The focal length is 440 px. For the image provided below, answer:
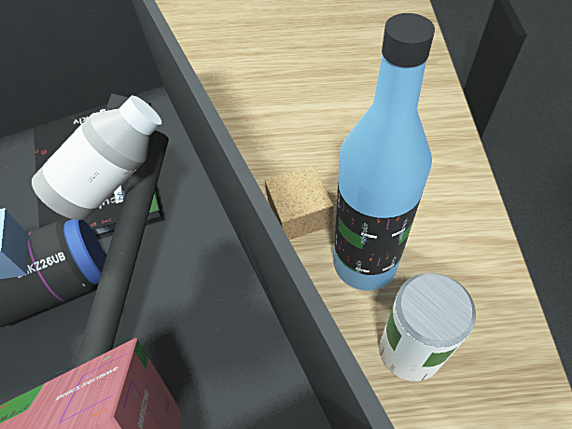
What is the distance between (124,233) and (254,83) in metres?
0.378

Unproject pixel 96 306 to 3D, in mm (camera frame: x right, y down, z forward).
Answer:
(-161, 79, 389)

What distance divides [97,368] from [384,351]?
262 millimetres

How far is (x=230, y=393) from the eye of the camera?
442mm

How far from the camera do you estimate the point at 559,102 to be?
1834 millimetres

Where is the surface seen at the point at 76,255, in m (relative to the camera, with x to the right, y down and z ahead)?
(-0.210, 0.041, 0.461)

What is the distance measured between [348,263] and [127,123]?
0.247 meters

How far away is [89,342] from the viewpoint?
1.242ft

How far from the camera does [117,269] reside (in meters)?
0.400

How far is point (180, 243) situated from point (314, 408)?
247mm

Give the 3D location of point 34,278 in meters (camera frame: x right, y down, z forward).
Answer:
(-0.245, 0.063, 0.451)

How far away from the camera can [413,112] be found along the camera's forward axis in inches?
12.18

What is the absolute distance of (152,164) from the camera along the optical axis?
0.437m

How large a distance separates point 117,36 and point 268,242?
458 millimetres

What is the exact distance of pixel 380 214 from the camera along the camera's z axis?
0.369 m

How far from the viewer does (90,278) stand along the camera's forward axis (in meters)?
0.475

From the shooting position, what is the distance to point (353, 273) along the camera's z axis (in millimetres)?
472

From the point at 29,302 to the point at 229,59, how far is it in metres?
0.468
